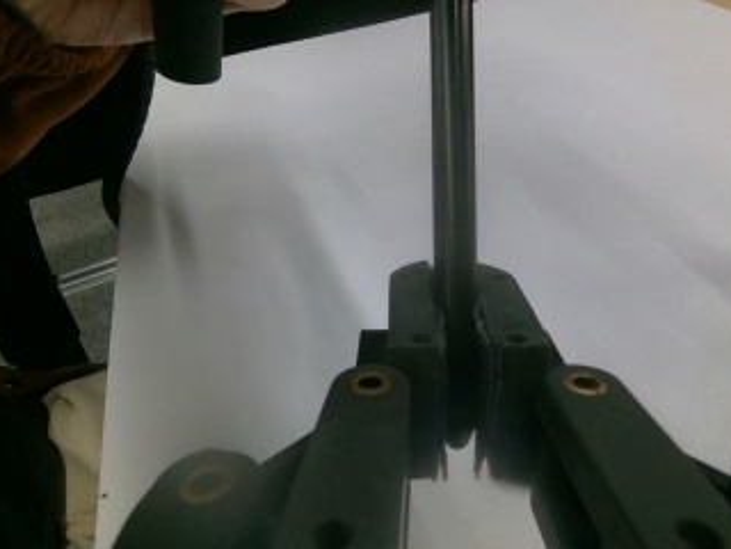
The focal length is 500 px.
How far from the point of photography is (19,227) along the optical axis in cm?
40.1

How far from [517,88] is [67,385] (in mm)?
383

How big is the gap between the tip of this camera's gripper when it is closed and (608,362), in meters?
0.11

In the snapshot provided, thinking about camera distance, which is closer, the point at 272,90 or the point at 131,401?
the point at 131,401

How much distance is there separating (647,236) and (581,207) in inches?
1.44

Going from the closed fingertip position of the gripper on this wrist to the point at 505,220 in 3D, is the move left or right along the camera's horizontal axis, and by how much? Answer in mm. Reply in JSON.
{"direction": "right", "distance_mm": 56}

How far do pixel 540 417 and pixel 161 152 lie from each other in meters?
0.35

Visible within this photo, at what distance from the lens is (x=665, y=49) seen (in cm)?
36.4

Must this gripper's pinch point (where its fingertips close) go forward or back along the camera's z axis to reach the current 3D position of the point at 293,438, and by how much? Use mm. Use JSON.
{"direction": "forward", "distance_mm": 76}

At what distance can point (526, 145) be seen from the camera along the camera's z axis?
0.987 feet

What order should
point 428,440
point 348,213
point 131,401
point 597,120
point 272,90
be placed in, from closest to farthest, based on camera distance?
1. point 428,440
2. point 131,401
3. point 348,213
4. point 597,120
5. point 272,90

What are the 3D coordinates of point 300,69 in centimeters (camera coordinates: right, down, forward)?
(-5.5, -17.6, 43.1)

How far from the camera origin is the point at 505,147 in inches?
11.92

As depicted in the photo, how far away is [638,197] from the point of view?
252mm

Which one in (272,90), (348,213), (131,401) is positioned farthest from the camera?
(272,90)

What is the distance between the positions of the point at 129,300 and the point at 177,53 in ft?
0.40

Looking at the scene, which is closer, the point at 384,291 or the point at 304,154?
the point at 384,291

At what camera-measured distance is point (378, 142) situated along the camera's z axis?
327 mm

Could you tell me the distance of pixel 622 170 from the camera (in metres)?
0.27

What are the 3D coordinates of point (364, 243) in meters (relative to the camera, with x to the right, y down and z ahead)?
(0.000, -0.016, 0.259)

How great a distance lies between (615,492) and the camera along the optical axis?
1.94 inches

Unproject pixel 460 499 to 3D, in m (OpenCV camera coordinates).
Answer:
(0.031, 0.074, 0.162)

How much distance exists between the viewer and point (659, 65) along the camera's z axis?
34.9 centimetres

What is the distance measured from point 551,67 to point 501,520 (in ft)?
1.10

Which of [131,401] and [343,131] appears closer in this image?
[131,401]

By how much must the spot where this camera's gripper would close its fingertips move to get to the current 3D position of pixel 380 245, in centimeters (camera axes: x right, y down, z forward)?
(-1.0, -2.1, 14.4)

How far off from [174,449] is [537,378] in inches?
6.30
